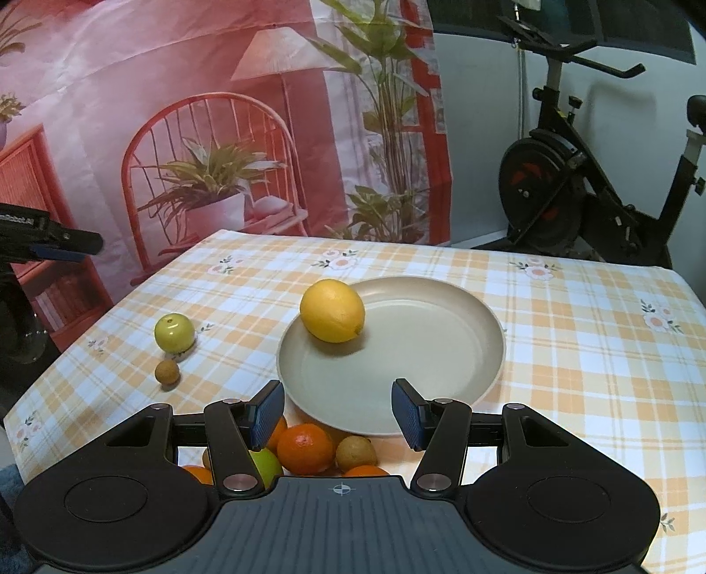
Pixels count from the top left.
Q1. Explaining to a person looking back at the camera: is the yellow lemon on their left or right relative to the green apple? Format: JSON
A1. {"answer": "left"}

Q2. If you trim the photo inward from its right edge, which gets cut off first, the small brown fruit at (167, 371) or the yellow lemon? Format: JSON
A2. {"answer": "the yellow lemon"}

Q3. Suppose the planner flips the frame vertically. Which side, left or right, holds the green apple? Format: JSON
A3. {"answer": "left"}

